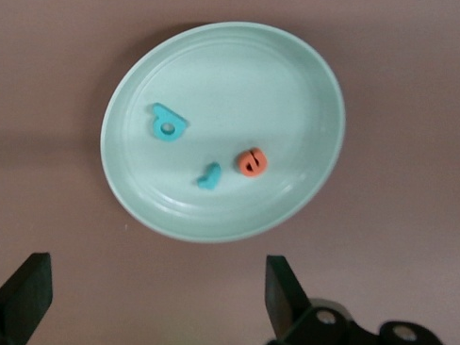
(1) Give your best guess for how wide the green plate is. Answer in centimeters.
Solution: 19.8 cm
